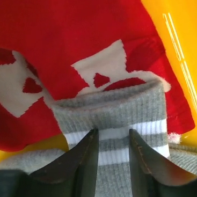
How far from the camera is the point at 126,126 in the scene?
0.14 meters

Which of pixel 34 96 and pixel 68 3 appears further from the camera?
pixel 34 96

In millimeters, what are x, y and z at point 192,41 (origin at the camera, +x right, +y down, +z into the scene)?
(56, -34, 122)

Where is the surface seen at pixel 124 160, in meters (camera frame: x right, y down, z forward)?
(0.018, 0.044, 0.147)

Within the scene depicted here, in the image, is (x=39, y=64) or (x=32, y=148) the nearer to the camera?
(x=39, y=64)

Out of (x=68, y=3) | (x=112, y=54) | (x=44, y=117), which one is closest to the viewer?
(x=68, y=3)

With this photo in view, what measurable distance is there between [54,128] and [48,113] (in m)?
0.01

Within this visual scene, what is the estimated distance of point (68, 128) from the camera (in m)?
0.14

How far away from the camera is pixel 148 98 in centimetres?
13.0

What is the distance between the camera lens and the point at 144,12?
11.6 centimetres

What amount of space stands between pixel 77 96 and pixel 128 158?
2.22 inches

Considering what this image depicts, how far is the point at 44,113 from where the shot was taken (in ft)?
0.48

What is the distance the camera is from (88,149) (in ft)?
0.34

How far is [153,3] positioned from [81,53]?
0.174 ft

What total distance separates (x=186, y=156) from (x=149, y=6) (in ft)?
0.35

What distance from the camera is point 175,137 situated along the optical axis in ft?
0.50

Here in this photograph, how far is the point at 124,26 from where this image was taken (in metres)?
0.12
